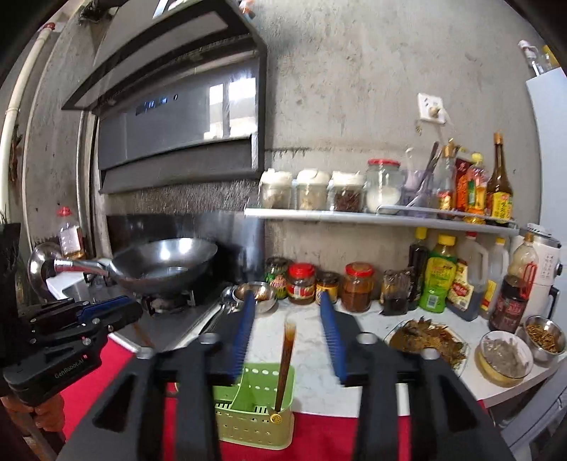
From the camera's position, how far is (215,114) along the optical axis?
569mm

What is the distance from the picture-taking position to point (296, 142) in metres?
0.60

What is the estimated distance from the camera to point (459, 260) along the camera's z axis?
505mm

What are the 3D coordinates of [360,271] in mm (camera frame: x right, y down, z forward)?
(204, 79, 574)

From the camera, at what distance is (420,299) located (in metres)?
0.58

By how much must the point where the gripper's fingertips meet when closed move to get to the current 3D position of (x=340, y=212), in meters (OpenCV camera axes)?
(0.126, -0.105, 0.369)

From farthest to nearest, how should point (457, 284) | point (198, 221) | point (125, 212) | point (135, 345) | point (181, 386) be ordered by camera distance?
1. point (125, 212)
2. point (198, 221)
3. point (457, 284)
4. point (135, 345)
5. point (181, 386)

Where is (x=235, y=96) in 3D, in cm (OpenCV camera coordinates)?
(-15.0, -43.7, 53.7)

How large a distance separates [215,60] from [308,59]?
0.967 ft

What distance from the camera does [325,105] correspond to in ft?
1.79

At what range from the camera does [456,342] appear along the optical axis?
362 mm

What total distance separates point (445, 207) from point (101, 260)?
1614 mm

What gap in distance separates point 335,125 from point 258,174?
0.882ft

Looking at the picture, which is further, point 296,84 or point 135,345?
point 296,84

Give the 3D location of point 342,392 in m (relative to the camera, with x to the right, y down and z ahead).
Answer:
(0.105, 0.281, 0.329)

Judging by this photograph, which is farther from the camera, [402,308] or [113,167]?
[113,167]

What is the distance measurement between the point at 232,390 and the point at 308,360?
0.20 meters

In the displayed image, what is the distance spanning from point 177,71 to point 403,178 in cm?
80.5

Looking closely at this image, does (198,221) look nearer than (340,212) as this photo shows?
No

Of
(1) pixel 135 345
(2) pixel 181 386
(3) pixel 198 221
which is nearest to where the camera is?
(2) pixel 181 386

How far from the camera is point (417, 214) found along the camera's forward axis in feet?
1.52

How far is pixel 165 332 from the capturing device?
46.5 centimetres

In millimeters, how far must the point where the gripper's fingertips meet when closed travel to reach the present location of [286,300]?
572

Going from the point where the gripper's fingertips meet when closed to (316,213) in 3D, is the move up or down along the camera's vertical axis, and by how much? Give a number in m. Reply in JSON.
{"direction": "up", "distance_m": 0.104}

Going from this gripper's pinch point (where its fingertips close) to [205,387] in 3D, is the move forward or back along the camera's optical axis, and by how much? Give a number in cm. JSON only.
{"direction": "back", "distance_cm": 7.6}

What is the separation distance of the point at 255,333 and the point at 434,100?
85.2cm

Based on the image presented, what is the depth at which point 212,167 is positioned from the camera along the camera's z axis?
2.112 feet
